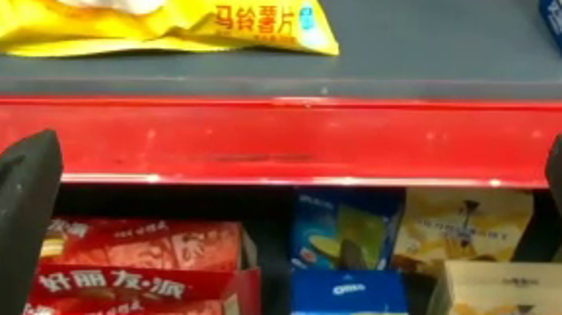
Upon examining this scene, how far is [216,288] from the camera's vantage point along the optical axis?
1.826 feet

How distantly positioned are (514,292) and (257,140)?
30.7 cm

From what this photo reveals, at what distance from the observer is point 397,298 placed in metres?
0.515

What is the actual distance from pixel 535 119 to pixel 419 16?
8.1 cm

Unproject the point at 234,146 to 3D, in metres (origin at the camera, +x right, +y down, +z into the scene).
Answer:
(-0.022, -0.005, 0.291)

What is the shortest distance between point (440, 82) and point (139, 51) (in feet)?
0.460

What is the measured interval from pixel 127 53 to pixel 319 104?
0.095 metres

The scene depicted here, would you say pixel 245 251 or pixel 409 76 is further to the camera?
pixel 245 251

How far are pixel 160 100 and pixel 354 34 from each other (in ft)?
0.331

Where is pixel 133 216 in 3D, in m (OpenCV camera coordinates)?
(-0.143, 0.057, 0.608)

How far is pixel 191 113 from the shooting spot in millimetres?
285

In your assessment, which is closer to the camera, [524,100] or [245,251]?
[524,100]

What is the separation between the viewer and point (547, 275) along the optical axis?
1.677 feet

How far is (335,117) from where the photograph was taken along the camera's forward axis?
0.940 ft

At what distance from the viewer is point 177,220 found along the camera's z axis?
578mm

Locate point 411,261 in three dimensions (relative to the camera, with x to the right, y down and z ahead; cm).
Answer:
(12.8, 10.3, 62.9)

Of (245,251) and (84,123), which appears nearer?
(84,123)

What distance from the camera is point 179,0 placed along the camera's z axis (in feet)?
0.892

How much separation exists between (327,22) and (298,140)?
56mm

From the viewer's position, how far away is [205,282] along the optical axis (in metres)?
0.553

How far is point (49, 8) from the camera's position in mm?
280
